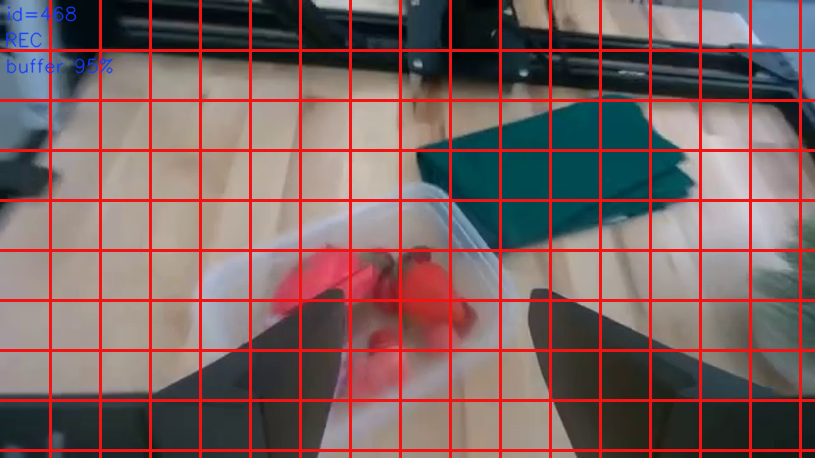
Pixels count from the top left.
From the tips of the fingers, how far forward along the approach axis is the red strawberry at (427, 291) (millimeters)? 134 mm
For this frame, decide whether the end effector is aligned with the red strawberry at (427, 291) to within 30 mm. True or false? false
